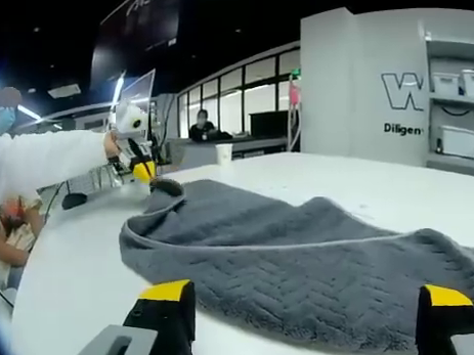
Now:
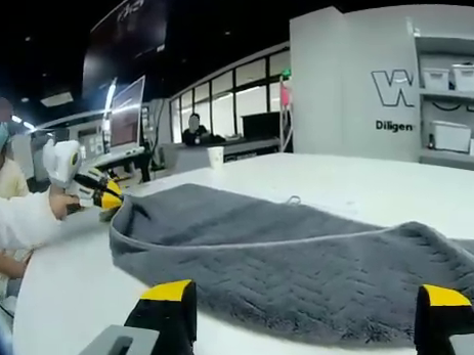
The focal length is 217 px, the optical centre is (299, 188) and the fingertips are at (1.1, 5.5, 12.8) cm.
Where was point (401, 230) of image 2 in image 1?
[416, 236]
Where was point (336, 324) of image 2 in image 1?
[355, 333]
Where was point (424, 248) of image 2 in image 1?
[438, 255]
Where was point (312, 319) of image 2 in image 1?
[331, 328]
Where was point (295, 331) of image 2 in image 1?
[313, 340]
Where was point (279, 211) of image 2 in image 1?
[297, 213]
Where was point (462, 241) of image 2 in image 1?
out of view
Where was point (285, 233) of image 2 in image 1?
[299, 236]
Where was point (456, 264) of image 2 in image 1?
[470, 273]
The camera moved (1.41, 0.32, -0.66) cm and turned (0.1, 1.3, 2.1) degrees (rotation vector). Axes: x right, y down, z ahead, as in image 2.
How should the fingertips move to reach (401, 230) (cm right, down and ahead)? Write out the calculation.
Same point in image 1: (416, 236)
Lens distortion: too large to triangulate
Estimated depth ≈ 24.8 cm
Right of the camera ≈ 12.8 cm
Down from the camera ≈ 5.2 cm
Offset = (right, down, depth) − fingertips = (12.8, 5.2, 24.8) − (1.1, 5.5, 12.8) = (11.7, -0.3, 12.0) cm
Is that point where the fingertips would close? no
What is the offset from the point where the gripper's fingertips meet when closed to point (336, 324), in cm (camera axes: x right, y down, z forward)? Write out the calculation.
Same point in image 1: (355, 333)
Lens distortion: too large to triangulate
Estimated depth ≈ 13.5 cm
Right of the camera ≈ 2.7 cm
Down from the camera ≈ 10.0 cm
Offset = (right, down, depth) − fingertips = (2.7, 10.0, 13.5) − (1.1, 5.5, 12.8) = (1.6, 4.5, 0.7) cm
Is that point where the fingertips would close? no
